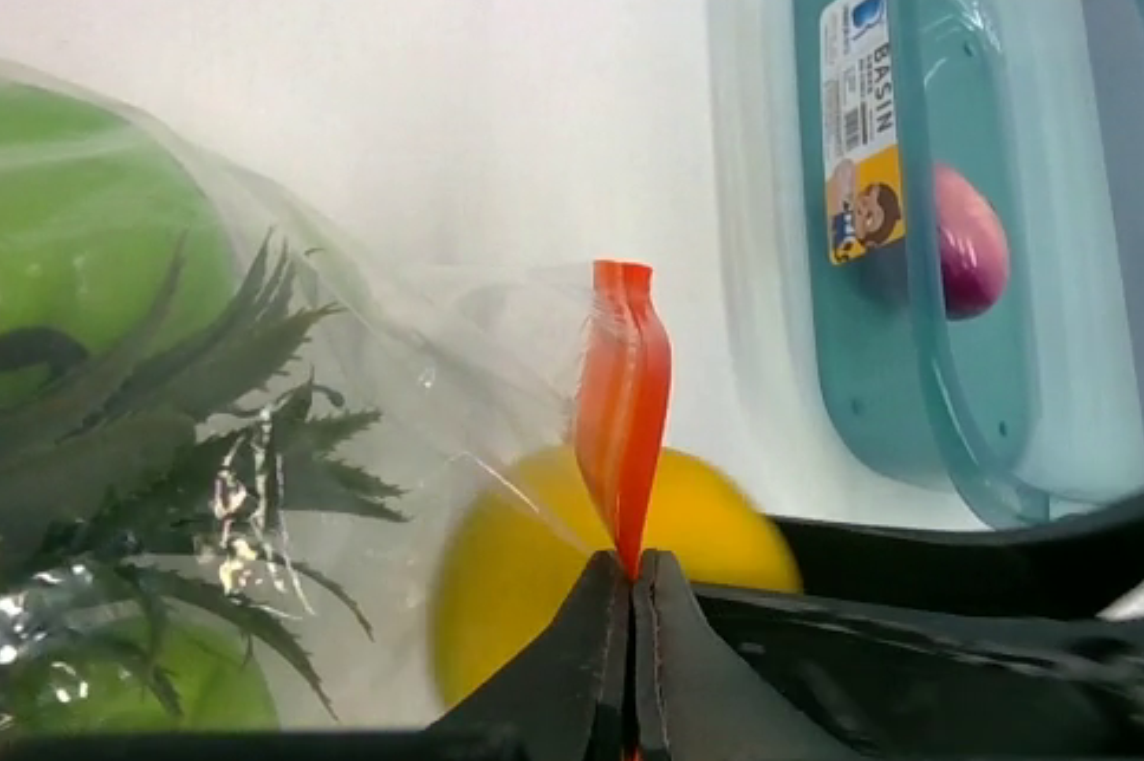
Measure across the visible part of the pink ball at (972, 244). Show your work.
Physical span: about 6.0 cm
Endpoints: (968, 180), (978, 312)
Span in the image = sqrt((978 - 968)^2 + (312 - 180)^2) = 132 px
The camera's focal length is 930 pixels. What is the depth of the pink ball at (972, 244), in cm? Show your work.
Distance = focal length * physical span / span in the image = 930 * 6.0 / 132 = 42.3 cm
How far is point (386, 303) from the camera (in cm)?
31.0
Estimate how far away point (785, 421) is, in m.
0.416
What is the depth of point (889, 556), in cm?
20.7
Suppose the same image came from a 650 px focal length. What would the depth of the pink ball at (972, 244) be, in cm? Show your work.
Distance = focal length * physical span / span in the image = 650 * 6.0 / 132 = 29.5 cm
